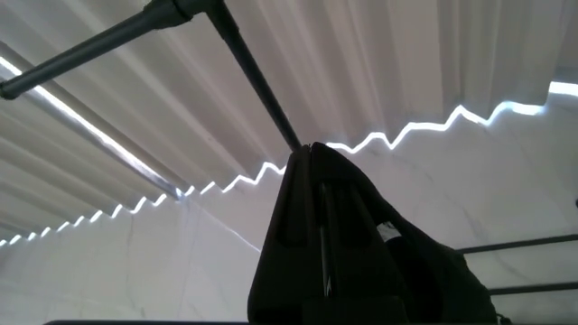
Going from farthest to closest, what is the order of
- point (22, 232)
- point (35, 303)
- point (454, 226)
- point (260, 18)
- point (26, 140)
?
point (22, 232) > point (35, 303) > point (26, 140) > point (454, 226) > point (260, 18)

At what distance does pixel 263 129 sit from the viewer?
1.31m

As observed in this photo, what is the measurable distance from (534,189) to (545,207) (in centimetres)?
7.5

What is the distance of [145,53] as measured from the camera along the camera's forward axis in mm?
992

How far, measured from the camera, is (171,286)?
1457 millimetres

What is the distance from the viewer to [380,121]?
1.35 metres

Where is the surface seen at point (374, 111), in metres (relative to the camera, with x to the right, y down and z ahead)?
(0.384, -0.230, 1.295)

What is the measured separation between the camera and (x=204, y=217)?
1.62 m

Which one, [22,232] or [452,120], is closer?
[452,120]

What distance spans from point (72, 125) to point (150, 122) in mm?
352

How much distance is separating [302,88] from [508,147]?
0.88 m

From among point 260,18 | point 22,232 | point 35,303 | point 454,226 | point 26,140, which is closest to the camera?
point 260,18

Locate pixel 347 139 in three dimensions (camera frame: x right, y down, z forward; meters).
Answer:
(0.295, -0.119, 1.444)

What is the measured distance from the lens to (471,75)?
117.0 cm

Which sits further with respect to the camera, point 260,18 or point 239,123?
point 239,123

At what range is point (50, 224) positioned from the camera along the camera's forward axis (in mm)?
2046

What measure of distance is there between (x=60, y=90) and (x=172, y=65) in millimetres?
485

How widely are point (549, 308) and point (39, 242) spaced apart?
280.1 centimetres

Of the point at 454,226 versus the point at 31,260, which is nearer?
the point at 454,226

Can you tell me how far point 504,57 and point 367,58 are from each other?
520 mm

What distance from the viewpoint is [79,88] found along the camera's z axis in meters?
1.10

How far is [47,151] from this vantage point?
1.40 meters

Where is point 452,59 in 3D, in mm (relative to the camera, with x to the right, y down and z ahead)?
(625, -396, 1103)
